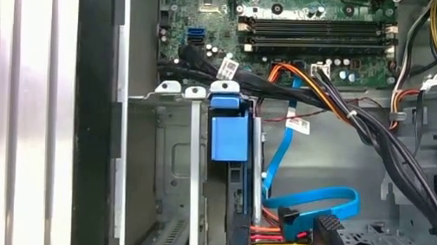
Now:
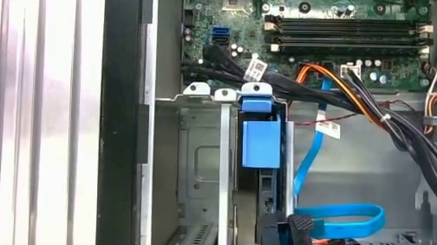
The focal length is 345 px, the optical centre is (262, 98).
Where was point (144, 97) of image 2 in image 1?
[117, 95]
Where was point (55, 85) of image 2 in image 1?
[31, 84]
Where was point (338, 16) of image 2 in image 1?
[309, 17]
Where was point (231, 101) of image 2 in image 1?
[200, 98]
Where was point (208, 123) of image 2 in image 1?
[184, 121]
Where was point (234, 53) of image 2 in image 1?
[209, 53]
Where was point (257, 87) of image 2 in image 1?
[225, 85]
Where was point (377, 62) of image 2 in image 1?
[346, 61]
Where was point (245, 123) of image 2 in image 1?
[214, 119]
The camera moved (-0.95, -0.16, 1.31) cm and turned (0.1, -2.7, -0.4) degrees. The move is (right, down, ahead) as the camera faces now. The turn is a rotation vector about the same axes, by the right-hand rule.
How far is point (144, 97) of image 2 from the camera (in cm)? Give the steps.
Match in image 1: (117, 95)
Lens distortion: small
With the camera's turn undone = (117, 95) rotated by (-0.1, 2.7, 0.4) degrees = (136, 95)
Shift in x = 136 - 144 = -8 px, too small to triangulate
Estimated depth ≈ 18.5 cm
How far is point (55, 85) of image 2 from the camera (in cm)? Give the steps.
Match in image 1: (31, 84)
Lens distortion: small
With the camera's turn undone = (31, 84) rotated by (-0.1, 2.7, 0.4) degrees = (54, 83)
Shift in y = 83 - 85 = -2 px, too small to triangulate
Estimated depth ≈ 35.6 cm
